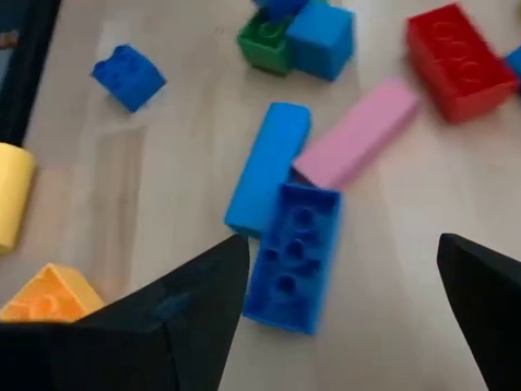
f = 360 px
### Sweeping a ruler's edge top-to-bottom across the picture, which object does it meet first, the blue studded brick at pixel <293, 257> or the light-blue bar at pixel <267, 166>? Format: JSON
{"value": "the light-blue bar"}

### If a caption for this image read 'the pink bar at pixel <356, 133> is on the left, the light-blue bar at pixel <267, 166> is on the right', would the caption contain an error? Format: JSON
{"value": "yes"}

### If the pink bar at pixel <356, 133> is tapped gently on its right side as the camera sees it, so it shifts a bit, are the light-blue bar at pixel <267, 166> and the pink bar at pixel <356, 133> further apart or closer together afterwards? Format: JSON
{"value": "closer together"}

